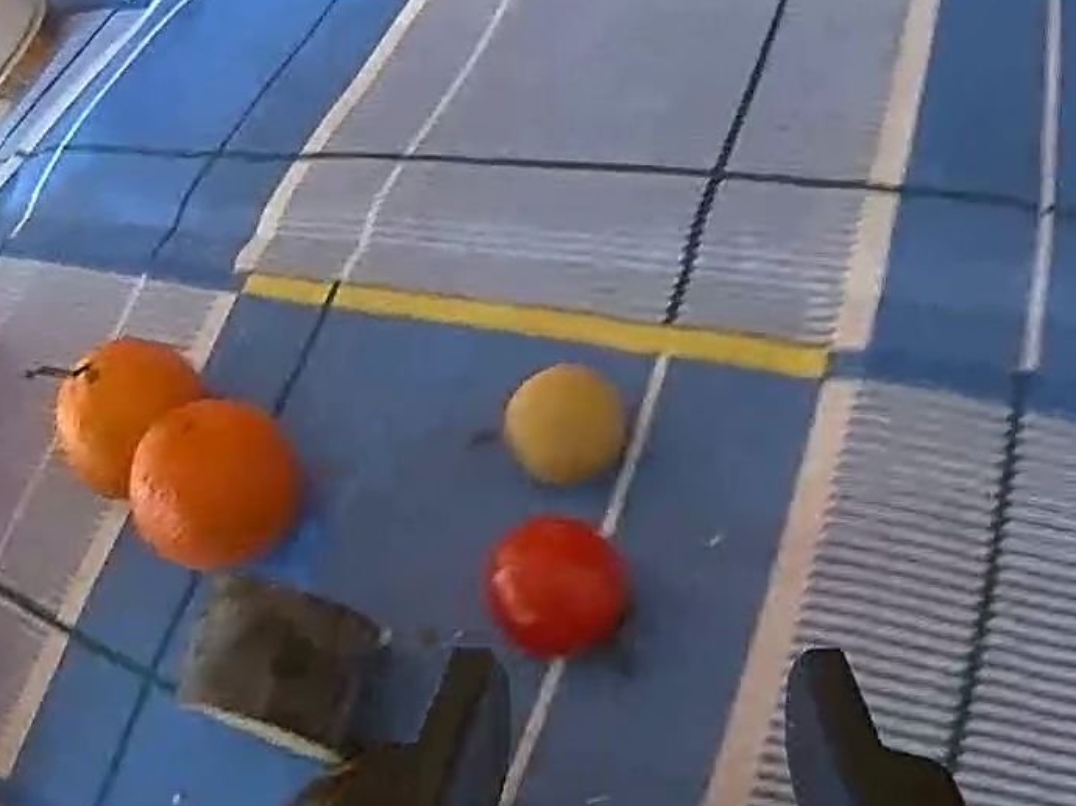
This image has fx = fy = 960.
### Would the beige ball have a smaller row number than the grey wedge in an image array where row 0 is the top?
yes

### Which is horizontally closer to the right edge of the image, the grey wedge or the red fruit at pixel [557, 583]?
the red fruit

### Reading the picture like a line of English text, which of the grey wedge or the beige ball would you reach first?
the grey wedge

